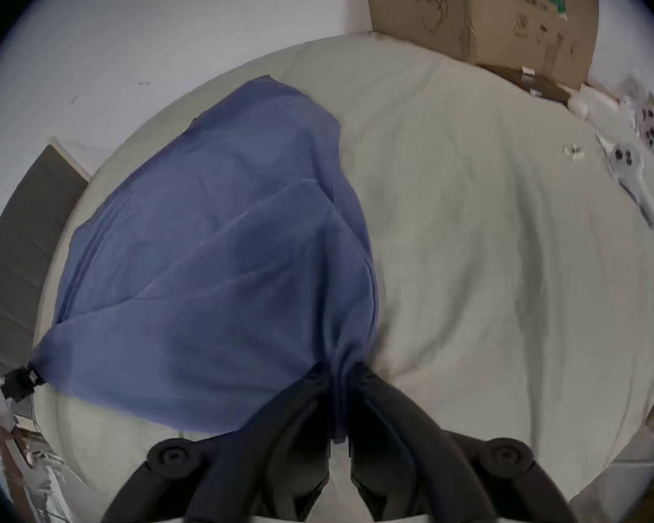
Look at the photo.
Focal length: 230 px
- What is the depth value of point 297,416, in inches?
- 2.5in
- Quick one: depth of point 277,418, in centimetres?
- 6.1cm
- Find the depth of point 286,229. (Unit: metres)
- 0.162m
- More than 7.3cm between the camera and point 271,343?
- Yep
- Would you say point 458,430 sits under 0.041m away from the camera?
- Nope
